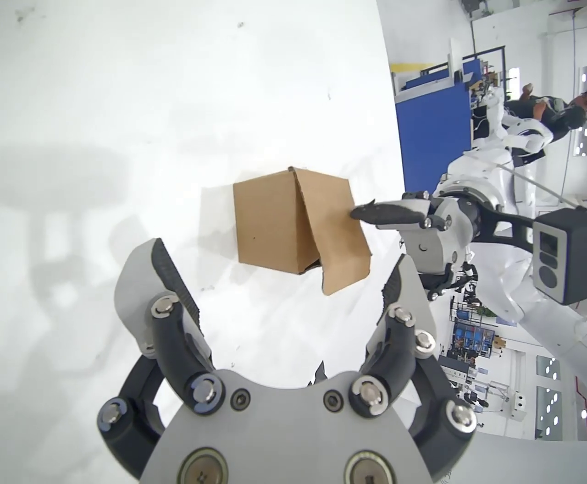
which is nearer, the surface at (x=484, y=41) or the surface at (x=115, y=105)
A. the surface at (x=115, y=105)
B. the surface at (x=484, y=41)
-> A. the surface at (x=115, y=105)
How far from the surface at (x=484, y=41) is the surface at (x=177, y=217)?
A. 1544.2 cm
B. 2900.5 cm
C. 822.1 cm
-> C. 822.1 cm
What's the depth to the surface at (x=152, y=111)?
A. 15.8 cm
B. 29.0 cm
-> A. 15.8 cm
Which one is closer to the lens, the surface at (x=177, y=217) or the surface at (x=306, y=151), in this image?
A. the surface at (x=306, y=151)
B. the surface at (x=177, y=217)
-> B. the surface at (x=177, y=217)
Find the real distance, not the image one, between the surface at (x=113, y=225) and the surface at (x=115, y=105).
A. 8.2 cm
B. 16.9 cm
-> A. 8.2 cm
